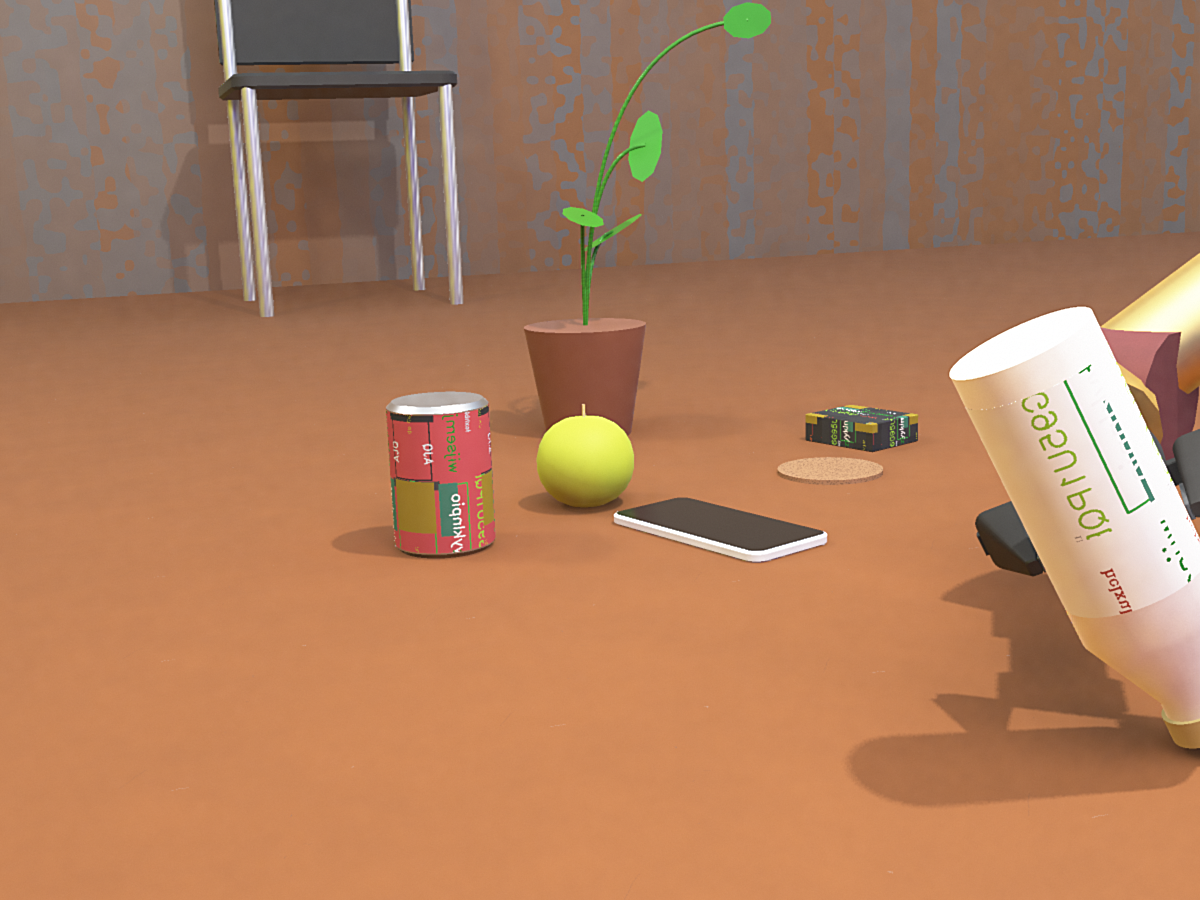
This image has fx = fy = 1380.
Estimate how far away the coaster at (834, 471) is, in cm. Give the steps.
Actual size ≈ 9.0 cm
Opposite edges: (777, 471), (882, 471)
Apparent size = 882 − 777 = 105 px
Depth = focal length × actual size / apparent size = 1380 × 9.0 / 105 = 118.3 cm
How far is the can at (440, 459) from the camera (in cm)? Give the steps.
Actual size ≈ 12.0 cm
Opposite edges: (436, 392), (447, 557)
Apparent size = √((447 − 436)² + (557 − 392)²) = 165 px
Depth = focal length × actual size / apparent size = 1380 × 12.0 / 165 = 100.4 cm
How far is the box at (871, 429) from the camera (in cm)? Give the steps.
Actual size ≈ 10.7 cm
Opposite edges: (805, 420), (917, 436)
Apparent size = √((917 − 805)² + (436 − 420)²) = 113 px
Depth = focal length × actual size / apparent size = 1380 × 10.7 / 113 = 130.7 cm
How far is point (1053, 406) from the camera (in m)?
0.571
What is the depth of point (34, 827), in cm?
59.8
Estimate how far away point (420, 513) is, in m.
0.978
